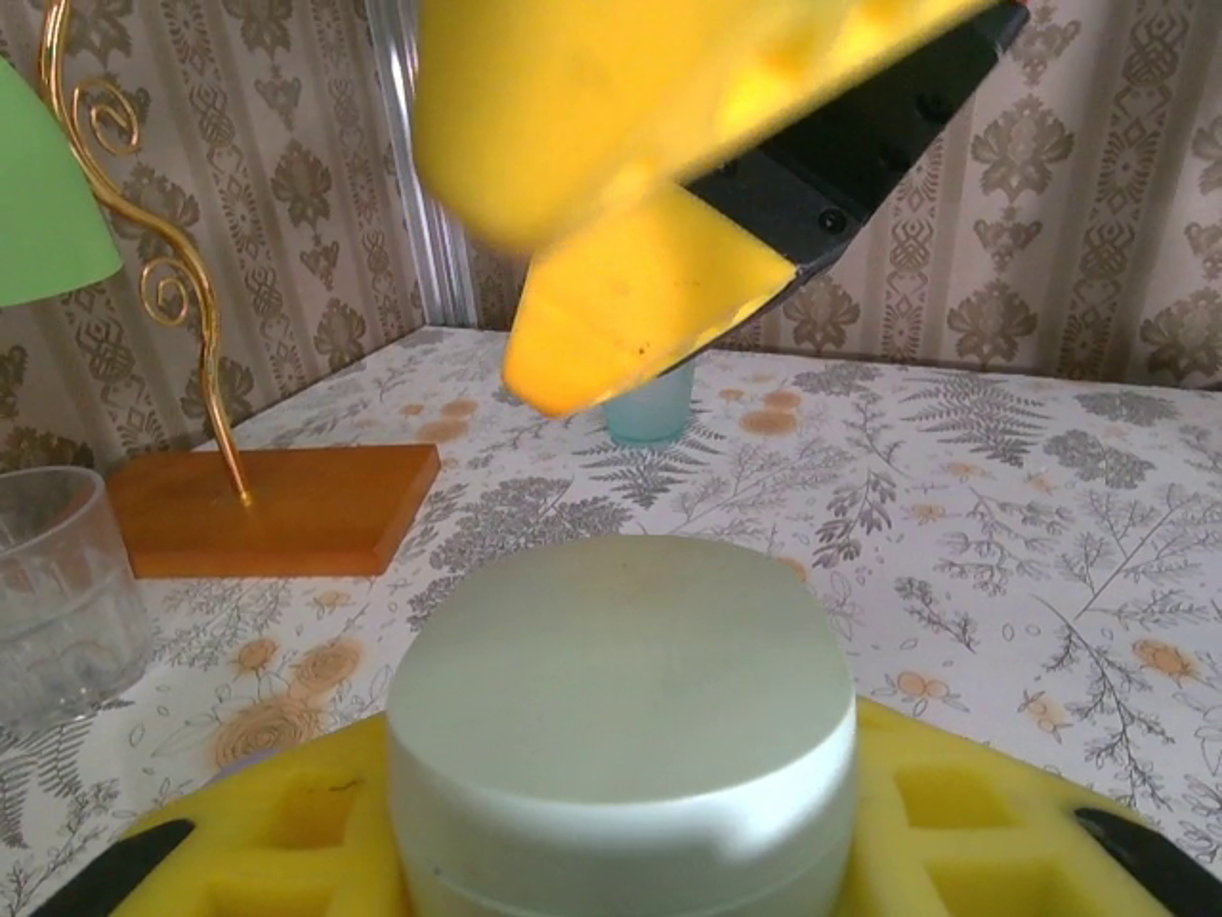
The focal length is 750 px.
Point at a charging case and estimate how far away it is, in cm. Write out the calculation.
Position in the image: (621, 715)
Endpoints: (390, 725), (854, 725)
Size in pixels = 854 − 390 = 464 px
Real size ≈ 3.7 cm
Depth = focal length × real size ÷ size in pixels = 750 × 3.7 ÷ 464 = 6.0 cm
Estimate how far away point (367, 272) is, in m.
0.725
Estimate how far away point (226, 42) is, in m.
0.558
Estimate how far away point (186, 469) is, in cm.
48.6
